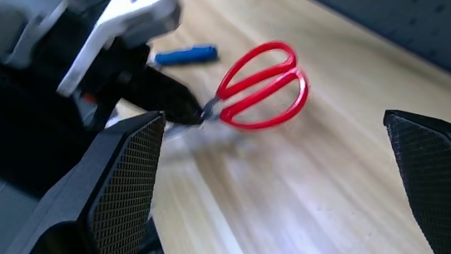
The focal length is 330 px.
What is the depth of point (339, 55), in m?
0.360
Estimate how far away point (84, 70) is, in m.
0.210
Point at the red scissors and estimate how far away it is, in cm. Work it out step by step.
Pixel: (284, 72)
Opposite edges: (204, 117), (301, 69)
Span in the image = √((301 − 204)² + (117 − 69)²) = 108 px
Real span ≈ 10.6 cm
Distance from the camera = focal length × real span ÷ span in the image = 330 × 10.6 ÷ 108 = 32.4 cm
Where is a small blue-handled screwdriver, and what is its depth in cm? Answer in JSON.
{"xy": [201, 53], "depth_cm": 41.1}
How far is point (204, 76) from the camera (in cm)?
40.1
